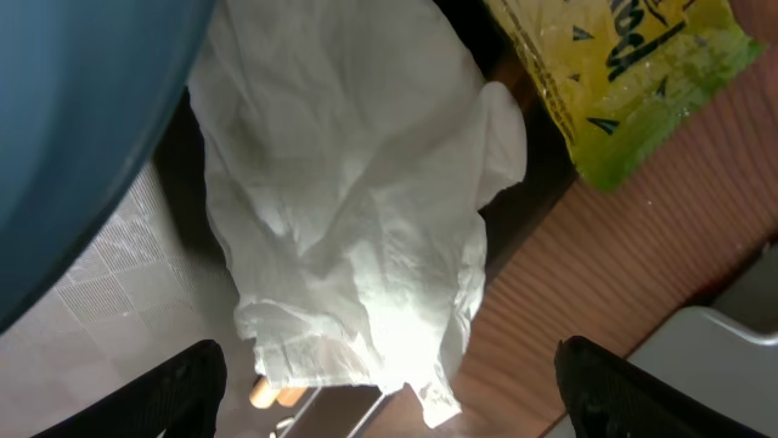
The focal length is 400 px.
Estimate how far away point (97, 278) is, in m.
0.10
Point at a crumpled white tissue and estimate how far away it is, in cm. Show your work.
Location: (353, 219)
Edges: (208, 213), (478, 213)
Apparent span = 478 - 208 = 270 px
Physical span ~ 6.0 cm
Distance from the camera = focal length * physical span / apparent span = 400 * 6.0 / 270 = 8.9 cm
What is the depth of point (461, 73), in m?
0.08
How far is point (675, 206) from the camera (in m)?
0.16
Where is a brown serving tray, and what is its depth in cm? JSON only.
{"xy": [635, 253], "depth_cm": 16.4}
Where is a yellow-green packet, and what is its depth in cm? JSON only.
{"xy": [620, 73], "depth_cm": 9.4}
